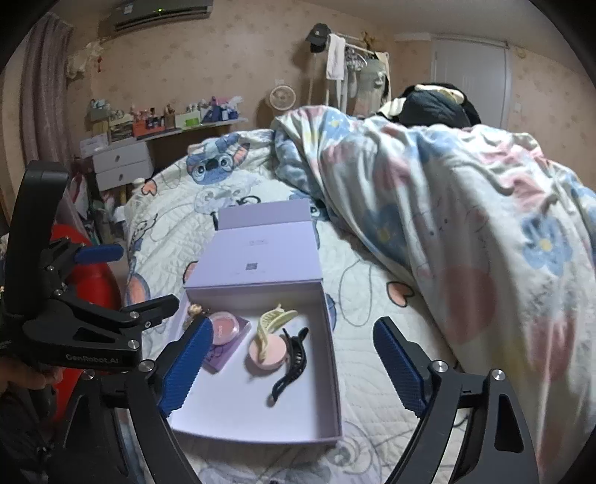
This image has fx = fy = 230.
Which sits further from the lens, point column 193, row 366 or point column 295, row 57? Tell me briefly.

Point column 295, row 57 sits farther back.

Could you estimate how far point column 385, row 202 is from the camera in inches? Tell me briefly.

Close to 16.8 inches.

What's the camera depth reading for point column 267, row 387 in inches? Tell me briefly.

10.3 inches.

Guess how far point column 247, row 271 is from the lens. Use inches. Tell me briefly.

About 14.2 inches from the camera.

the depth at point column 330, row 302 in inches? Tell me briefly.

Depth: 14.2 inches.

How far off is point column 375, row 270 from whoever took this picture in inches? Tell me briefly.

About 16.2 inches from the camera.

